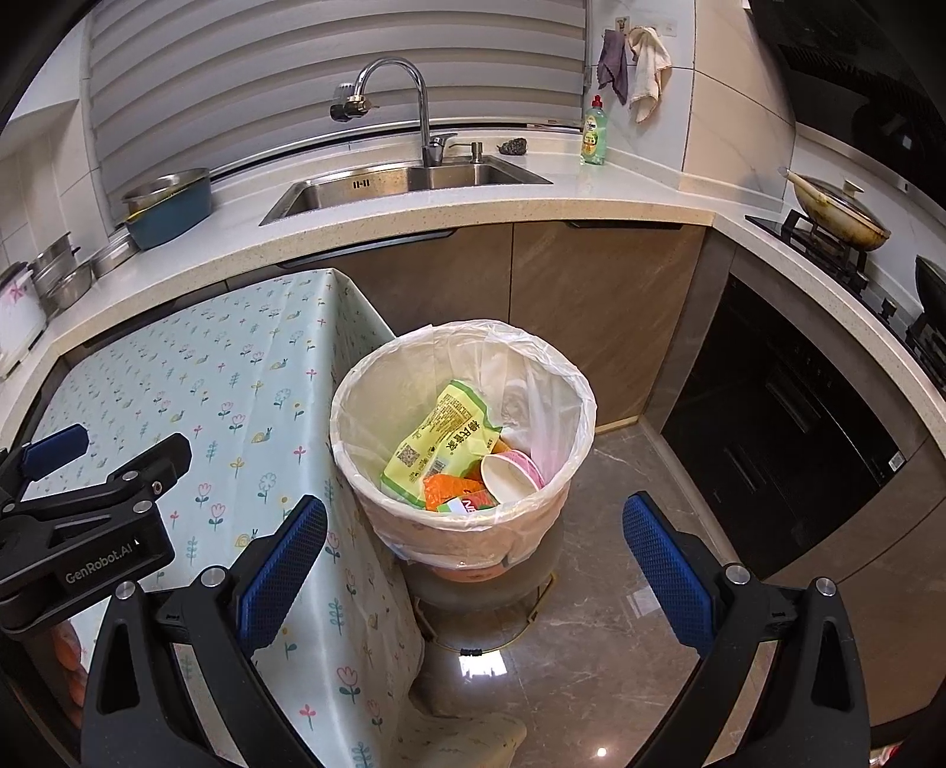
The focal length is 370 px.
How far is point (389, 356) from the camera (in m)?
0.401
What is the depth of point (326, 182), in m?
0.815
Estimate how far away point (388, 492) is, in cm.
39.5
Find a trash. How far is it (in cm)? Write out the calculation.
Position in the image: (441, 441)
Opposite edges: (415, 429), (470, 473)
Apparent span = √((470 − 415)² + (473 − 429)²) = 70 px
Actual span ≈ 8.0 cm
Depth = focal length × actual span / apparent span = 370 × 8.0 / 70 = 42.3 cm
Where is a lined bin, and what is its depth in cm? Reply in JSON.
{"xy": [355, 408], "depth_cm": 36.7}
